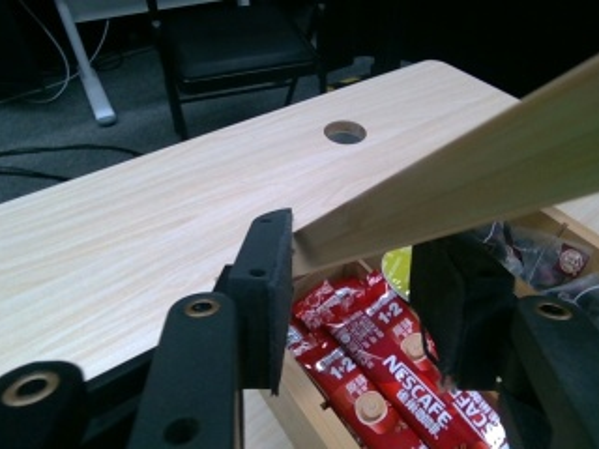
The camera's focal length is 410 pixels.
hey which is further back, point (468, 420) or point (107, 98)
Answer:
I think point (107, 98).
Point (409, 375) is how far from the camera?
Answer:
19.2 cm, roughly.
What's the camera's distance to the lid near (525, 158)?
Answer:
The depth is 4.8 cm.
